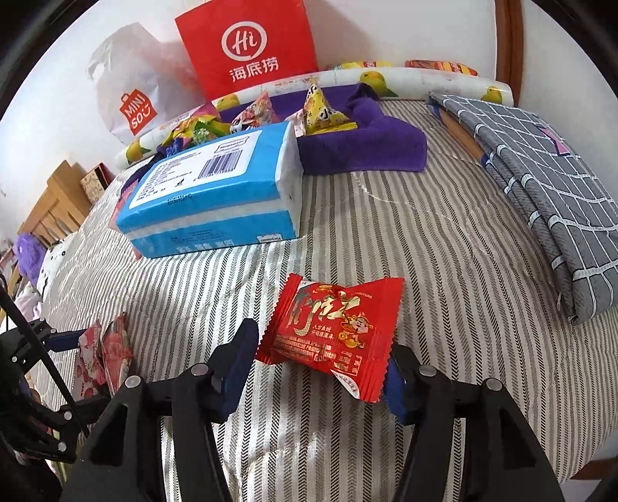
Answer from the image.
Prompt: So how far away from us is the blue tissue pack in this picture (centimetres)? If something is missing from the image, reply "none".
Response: Roughly 13.5 cm

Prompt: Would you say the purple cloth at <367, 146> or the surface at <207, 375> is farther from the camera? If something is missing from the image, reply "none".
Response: The purple cloth at <367, 146>

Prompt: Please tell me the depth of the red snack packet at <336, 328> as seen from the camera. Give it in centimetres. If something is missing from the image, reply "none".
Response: Roughly 9.8 cm

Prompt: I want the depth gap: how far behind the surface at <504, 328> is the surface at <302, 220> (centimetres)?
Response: Roughly 7.8 cm

